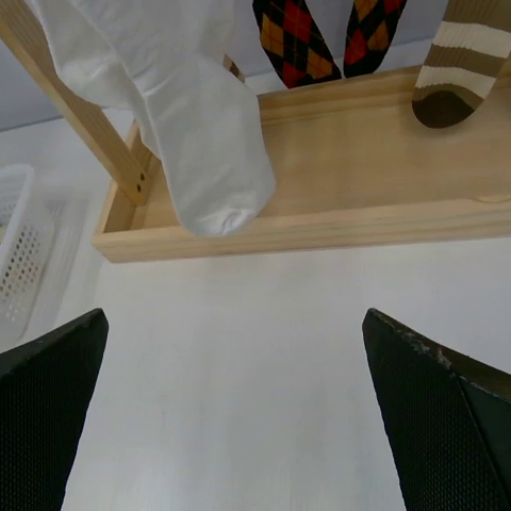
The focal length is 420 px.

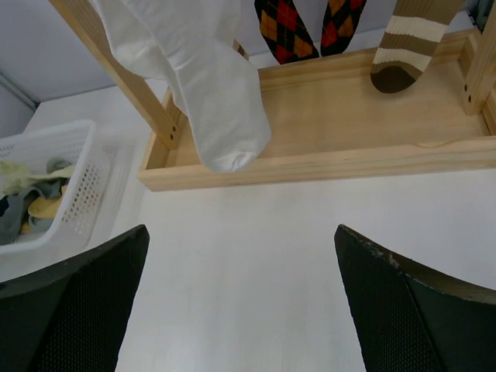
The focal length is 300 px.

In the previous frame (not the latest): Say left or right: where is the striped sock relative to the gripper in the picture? Right
